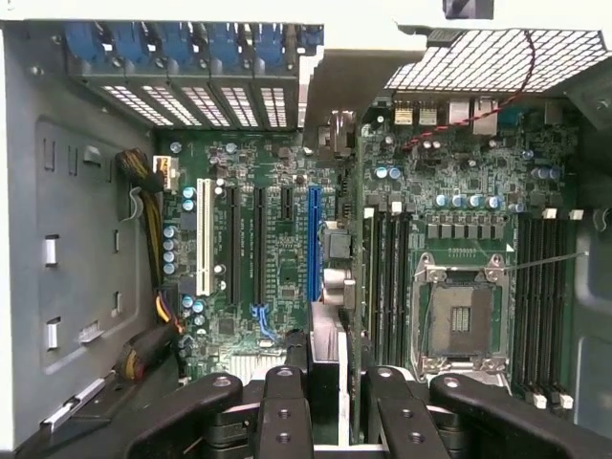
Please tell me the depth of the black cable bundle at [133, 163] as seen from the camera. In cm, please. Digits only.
21.6
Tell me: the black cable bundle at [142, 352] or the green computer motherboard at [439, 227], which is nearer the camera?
black cable bundle
